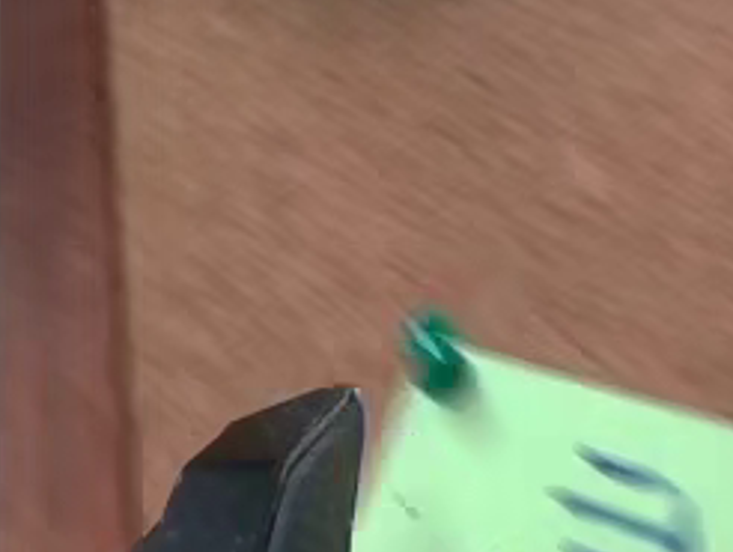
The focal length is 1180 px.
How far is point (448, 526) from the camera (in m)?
0.147
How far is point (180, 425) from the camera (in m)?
0.154
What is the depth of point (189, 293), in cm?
16.4
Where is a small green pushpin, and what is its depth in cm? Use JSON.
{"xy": [436, 359], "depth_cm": 15.2}
